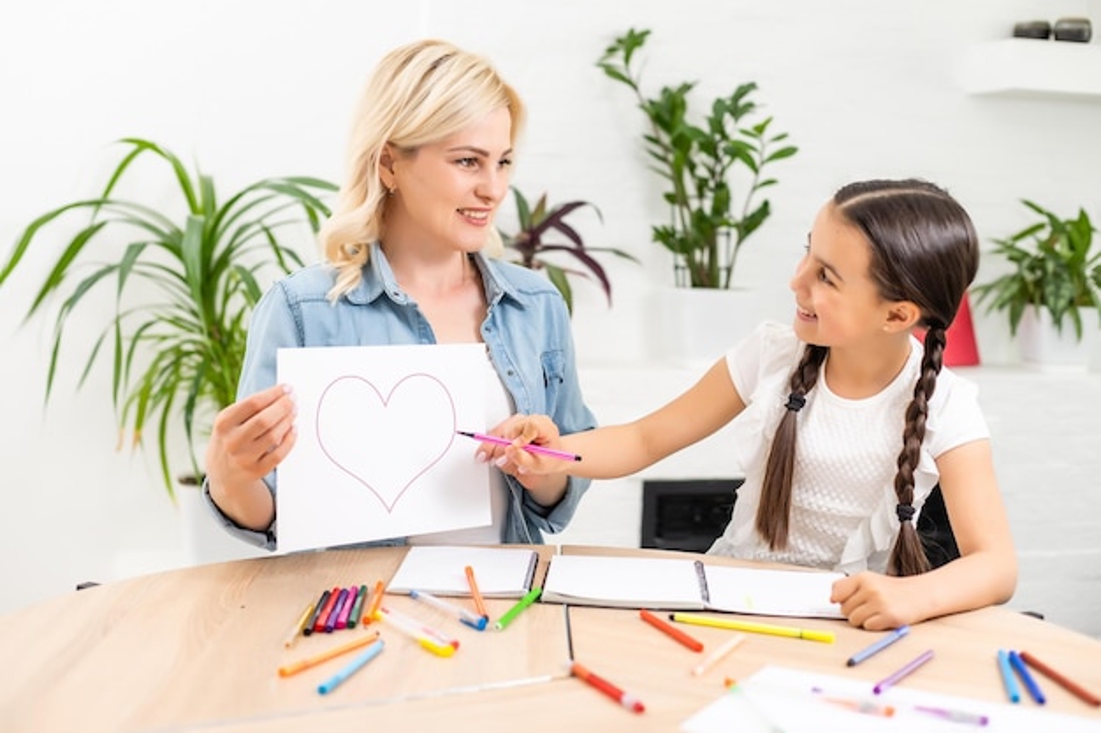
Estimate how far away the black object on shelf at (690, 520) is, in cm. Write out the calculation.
Edges: (640, 515), (731, 515)
Physical size parallel to the image plane ≈ 23.8 cm
Size in the image = 731 − 640 = 91 px
Focal length ≈ 1020 px
Distance = focal length × physical size ÷ size in the image = 1020 × 23.8 ÷ 91 = 266.8 cm
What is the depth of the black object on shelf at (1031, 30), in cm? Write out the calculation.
Edges: (1012, 28), (1051, 30)
Physical size parallel to the image plane ≈ 10.9 cm
Size in the image = √((1051 − 1012)² + (30 − 28)²) = 39 px
Distance = focal length × physical size ÷ size in the image = 1020 × 10.9 ÷ 39 = 285.1 cm
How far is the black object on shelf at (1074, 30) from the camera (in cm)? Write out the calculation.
Edges: (1051, 30), (1092, 31)
Physical size parallel to the image plane ≈ 11.4 cm
Size in the image = √((1092 − 1051)² + (31 − 30)²) = 41 px
Distance = focal length × physical size ÷ size in the image = 1020 × 11.4 ÷ 41 = 283.6 cm
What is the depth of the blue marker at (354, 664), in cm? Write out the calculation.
Edges: (317, 693), (384, 643)
Physical size parallel to the image plane ≈ 7.5 cm
Size in the image = √((384 − 317)² + (693 − 643)²) = 84 px
Distance = focal length × physical size ÷ size in the image = 1020 × 7.5 ÷ 84 = 91.1 cm
